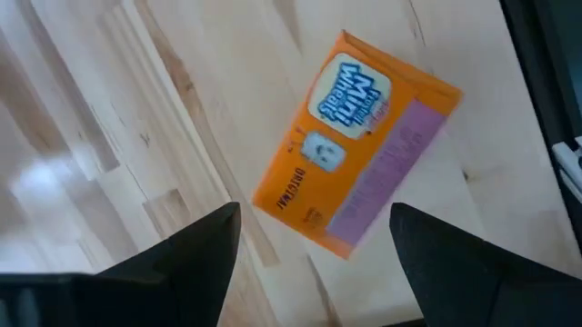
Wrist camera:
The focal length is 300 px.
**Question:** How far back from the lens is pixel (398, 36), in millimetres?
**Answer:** I'd say 195 mm.

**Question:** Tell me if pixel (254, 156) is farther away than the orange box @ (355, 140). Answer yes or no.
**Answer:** Yes.

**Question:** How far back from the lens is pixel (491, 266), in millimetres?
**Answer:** Roughly 62 mm from the viewpoint.

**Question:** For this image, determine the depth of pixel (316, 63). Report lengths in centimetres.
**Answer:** Roughly 21.0 cm from the viewpoint.

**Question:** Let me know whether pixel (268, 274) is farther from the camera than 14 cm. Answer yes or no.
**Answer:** Yes.

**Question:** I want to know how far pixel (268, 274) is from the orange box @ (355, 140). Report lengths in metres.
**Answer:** ~0.199 m

